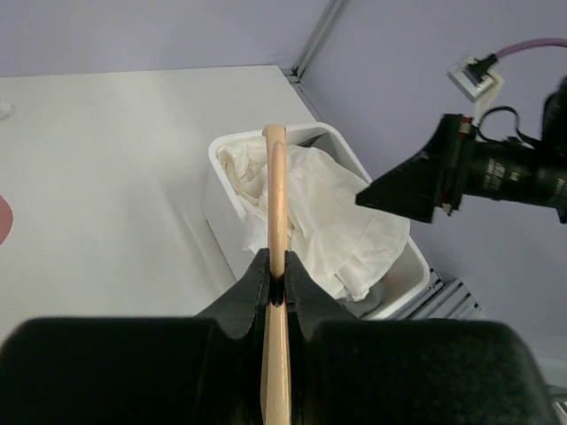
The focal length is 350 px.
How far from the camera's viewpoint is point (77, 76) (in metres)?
0.666

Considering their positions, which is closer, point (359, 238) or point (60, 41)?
point (359, 238)

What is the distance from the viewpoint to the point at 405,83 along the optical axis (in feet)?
2.667

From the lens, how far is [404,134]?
85.5 cm

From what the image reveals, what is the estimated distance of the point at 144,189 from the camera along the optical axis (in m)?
0.611

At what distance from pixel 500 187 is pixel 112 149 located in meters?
0.603

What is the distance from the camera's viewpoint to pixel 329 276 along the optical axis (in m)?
0.496

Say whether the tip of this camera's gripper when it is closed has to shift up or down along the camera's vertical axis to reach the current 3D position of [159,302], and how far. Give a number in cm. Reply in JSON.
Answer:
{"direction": "down", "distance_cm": 11.4}

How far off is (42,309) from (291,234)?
35.4cm

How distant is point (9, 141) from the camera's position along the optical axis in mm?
550

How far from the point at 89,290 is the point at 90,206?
140mm

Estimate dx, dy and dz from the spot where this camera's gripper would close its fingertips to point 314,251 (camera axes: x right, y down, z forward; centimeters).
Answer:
(4.5, 3.2, 34.9)

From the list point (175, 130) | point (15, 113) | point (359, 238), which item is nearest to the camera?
point (359, 238)

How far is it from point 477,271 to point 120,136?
2.743ft

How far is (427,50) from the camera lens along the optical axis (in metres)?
0.753

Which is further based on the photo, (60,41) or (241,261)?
(60,41)

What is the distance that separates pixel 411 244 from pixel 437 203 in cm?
27.8

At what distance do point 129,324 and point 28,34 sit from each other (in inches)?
28.94

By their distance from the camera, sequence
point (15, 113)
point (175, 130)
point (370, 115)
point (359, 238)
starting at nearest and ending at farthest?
point (359, 238) → point (15, 113) → point (175, 130) → point (370, 115)

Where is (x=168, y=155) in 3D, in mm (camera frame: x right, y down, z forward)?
(-225, -117, 667)

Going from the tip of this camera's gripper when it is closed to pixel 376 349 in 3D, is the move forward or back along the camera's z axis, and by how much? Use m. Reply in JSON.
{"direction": "back", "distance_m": 0.110}

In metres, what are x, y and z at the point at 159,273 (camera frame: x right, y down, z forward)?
(-0.200, 0.092, 0.551)

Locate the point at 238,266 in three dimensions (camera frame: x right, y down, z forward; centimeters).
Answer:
(-7.3, 8.1, 54.6)

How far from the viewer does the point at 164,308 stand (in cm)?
52.8

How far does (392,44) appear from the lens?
809mm

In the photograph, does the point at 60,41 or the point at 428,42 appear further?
the point at 428,42

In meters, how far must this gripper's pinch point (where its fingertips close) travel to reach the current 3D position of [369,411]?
0.115
